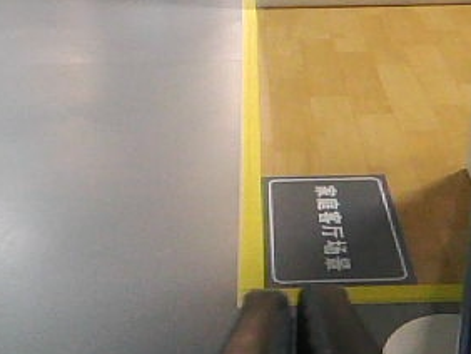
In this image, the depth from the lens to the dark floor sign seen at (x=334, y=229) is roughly 6 ft.
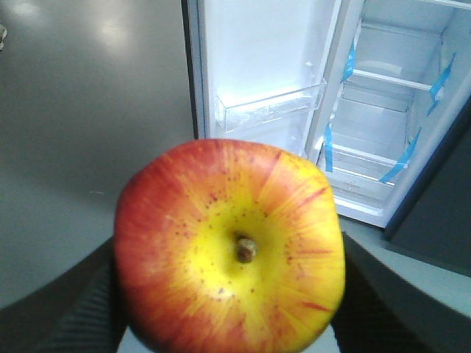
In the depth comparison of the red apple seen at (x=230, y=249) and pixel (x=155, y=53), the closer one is the red apple seen at (x=230, y=249).
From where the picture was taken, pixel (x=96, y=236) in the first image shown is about 6 ft away.
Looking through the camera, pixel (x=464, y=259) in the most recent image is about 4 ft away.
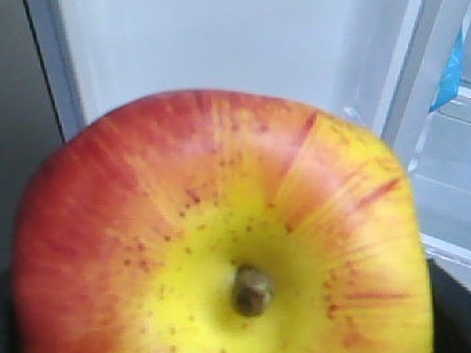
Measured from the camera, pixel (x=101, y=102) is 2 ft away.
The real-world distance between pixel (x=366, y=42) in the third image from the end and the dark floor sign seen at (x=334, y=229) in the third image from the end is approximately 4 ft.
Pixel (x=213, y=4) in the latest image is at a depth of 2 ft.
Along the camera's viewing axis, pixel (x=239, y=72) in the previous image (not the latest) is 3 ft out.
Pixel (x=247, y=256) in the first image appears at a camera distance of 6 ft.
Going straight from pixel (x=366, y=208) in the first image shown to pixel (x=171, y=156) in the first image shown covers 2 ft.
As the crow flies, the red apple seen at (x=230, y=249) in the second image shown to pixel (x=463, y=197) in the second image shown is 4 ft.
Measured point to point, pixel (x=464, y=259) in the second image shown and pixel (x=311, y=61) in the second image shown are 3 ft apart.
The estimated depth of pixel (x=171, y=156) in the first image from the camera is 7 ft.
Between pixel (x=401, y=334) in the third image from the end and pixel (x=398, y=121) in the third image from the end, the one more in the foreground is pixel (x=401, y=334) in the third image from the end.
